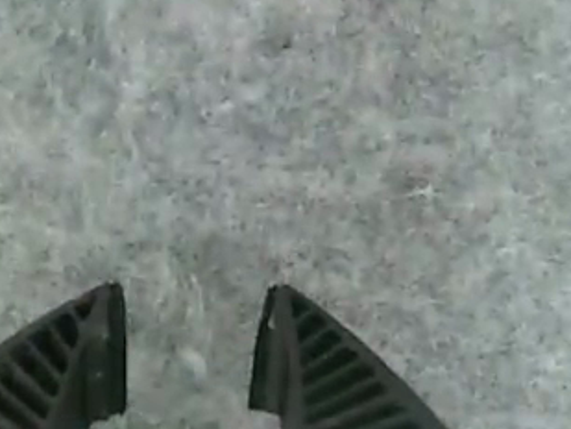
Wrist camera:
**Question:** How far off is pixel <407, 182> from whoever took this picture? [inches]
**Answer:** 6.2 in

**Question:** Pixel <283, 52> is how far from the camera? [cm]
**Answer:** 15.2 cm

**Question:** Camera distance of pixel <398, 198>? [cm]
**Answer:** 15.6 cm

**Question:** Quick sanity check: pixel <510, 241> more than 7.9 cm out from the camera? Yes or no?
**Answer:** yes

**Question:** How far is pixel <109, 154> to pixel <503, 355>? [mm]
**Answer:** 79 mm

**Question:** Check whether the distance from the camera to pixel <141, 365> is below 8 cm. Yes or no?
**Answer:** no

